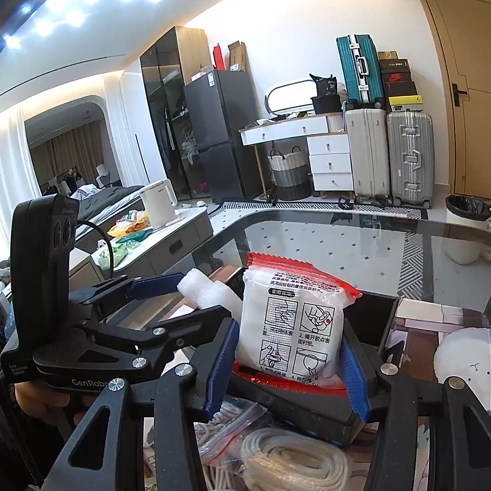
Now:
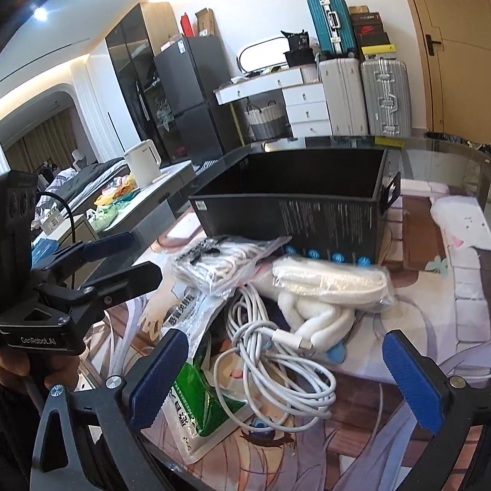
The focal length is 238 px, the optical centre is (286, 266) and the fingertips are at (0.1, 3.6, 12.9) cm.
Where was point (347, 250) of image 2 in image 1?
[320, 433]
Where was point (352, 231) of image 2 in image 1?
[325, 429]
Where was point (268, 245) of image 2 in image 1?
[244, 408]
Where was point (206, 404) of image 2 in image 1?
out of view
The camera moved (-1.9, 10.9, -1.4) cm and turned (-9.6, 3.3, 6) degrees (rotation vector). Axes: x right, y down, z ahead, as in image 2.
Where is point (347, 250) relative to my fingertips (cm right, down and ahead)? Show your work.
In image 1: (320, 433)
Lens distortion: too large to triangulate
Estimated depth ≈ 17.8 cm
Right of the camera ≈ 4.7 cm
Down from the camera ≈ -1.3 cm
Offset = (right, down, depth) - fingertips = (4.7, -1.3, 17.8) - (0.1, 3.6, 12.9) = (4.6, -4.9, 4.9) cm
If I closed now, would that point be between the fingertips? no
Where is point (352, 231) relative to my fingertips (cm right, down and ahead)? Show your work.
In image 1: (325, 429)
Lens distortion: too large to triangulate
Estimated depth ≈ 16.4 cm
Right of the camera ≈ 4.8 cm
Down from the camera ≈ -2.6 cm
Offset = (right, down, depth) - fingertips = (4.8, -2.6, 16.4) - (0.1, 3.6, 12.9) = (4.7, -6.2, 3.5) cm
If I closed now, would that point be between the fingertips? no
